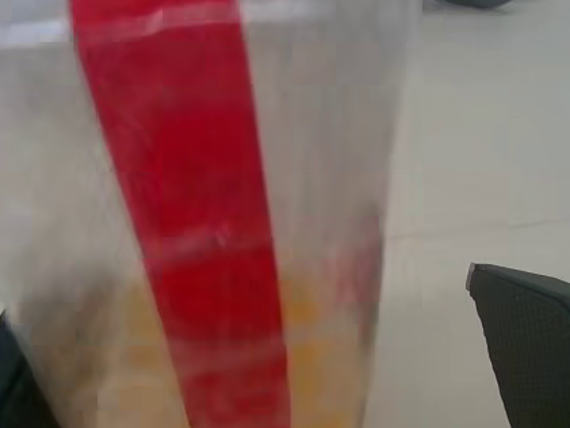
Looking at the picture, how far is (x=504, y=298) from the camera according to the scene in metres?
0.09

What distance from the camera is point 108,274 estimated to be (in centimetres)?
6.0

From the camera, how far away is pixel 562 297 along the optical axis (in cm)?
7.7

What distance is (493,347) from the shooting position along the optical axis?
0.306 ft

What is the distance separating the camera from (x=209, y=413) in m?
0.06

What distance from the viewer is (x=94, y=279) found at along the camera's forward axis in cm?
6.1

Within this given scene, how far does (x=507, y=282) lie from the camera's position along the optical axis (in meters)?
0.09
